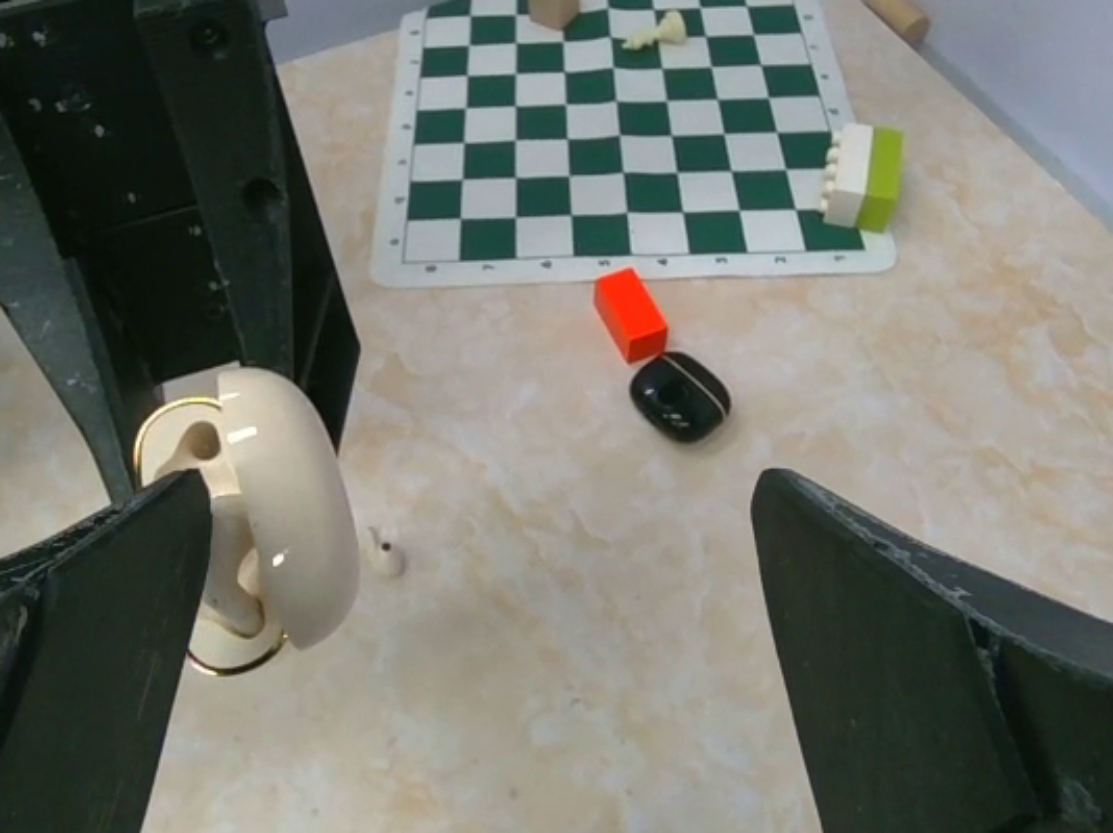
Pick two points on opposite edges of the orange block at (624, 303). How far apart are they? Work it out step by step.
Real size ≈ 5.7 cm
Edge pixels: (608, 273), (653, 356)
Apparent size = √((653 - 608)² + (356 - 273)²) = 94 px
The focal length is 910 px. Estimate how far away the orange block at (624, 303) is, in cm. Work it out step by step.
Depth = focal length × real size / apparent size = 910 × 5.7 / 94 = 55.2 cm
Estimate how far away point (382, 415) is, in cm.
52.8
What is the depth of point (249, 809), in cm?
41.3
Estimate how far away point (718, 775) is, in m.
0.41
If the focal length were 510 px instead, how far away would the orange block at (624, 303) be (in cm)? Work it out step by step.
Depth = focal length × real size / apparent size = 510 × 5.7 / 94 = 30.9 cm
